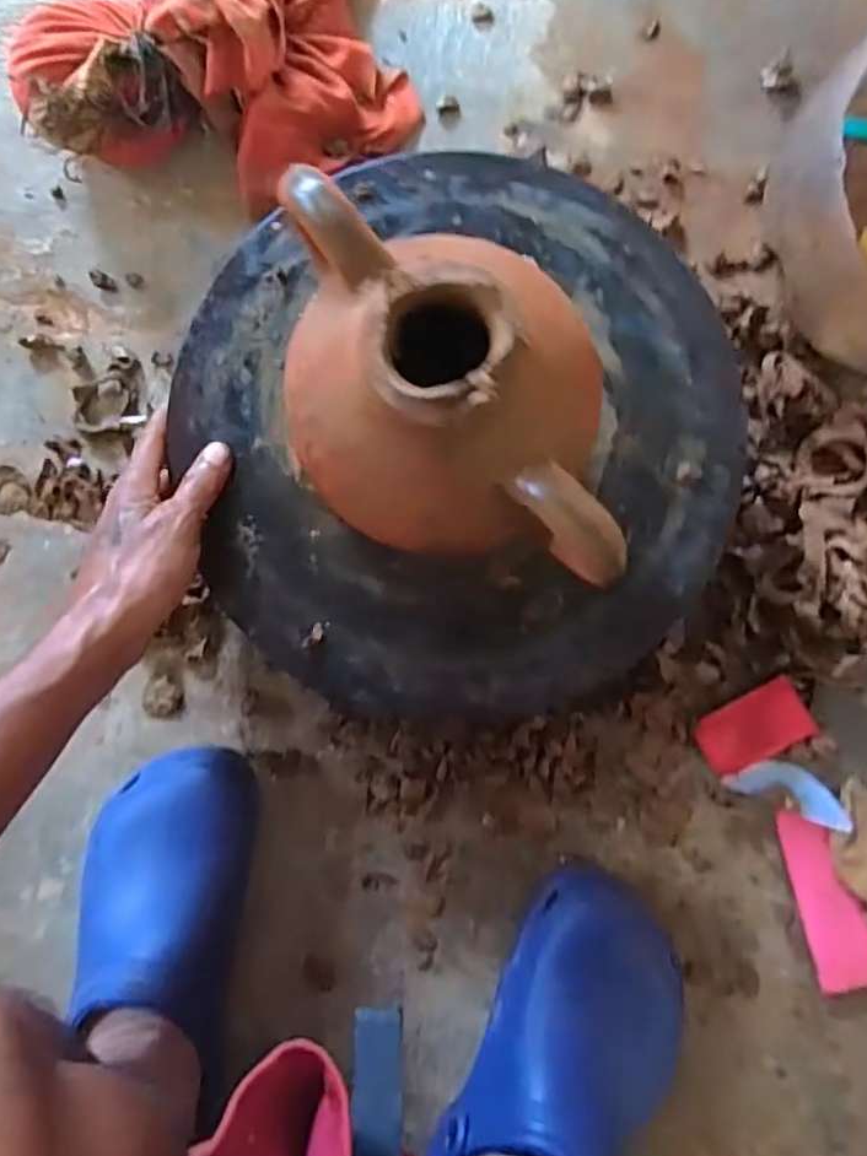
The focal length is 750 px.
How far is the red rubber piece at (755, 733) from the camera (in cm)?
50.3
